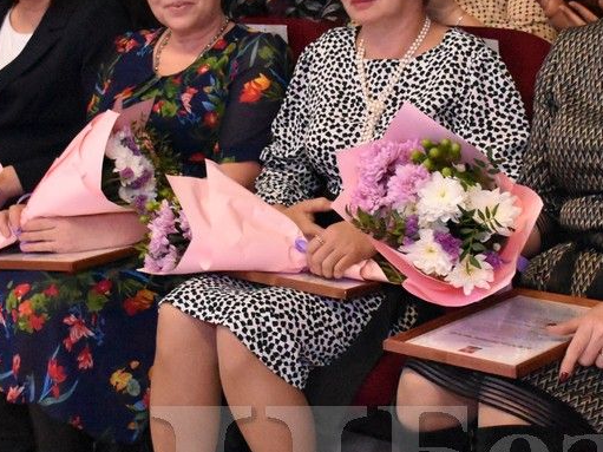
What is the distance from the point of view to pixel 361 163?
2326 mm

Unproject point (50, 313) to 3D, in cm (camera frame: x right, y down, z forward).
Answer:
(-49, 17, 291)

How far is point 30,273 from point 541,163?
3.55 ft

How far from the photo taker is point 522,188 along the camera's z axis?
7.63 ft

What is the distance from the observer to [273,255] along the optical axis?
2.46m

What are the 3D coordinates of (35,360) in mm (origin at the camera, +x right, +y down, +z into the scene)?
(-517, 262, 2902)

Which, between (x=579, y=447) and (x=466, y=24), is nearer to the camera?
(x=579, y=447)

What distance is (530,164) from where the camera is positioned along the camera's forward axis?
8.26ft

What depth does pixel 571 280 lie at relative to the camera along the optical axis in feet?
7.86

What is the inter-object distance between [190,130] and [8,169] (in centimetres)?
50

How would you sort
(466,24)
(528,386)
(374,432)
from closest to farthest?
(528,386)
(374,432)
(466,24)

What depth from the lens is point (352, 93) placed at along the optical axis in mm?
2771

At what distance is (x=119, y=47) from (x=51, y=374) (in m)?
0.76

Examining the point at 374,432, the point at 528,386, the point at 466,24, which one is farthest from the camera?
the point at 466,24

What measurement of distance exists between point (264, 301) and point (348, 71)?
0.53 m

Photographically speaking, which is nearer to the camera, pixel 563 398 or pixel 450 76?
pixel 563 398

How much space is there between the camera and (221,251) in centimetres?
246

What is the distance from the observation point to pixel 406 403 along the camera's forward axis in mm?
2316

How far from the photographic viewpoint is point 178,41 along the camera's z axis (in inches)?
122

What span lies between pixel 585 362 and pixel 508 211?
0.27 meters

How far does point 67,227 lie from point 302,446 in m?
0.66

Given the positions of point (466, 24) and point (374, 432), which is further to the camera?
point (466, 24)

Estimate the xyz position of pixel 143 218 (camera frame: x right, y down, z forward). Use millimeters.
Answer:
(-293, -13, 2748)
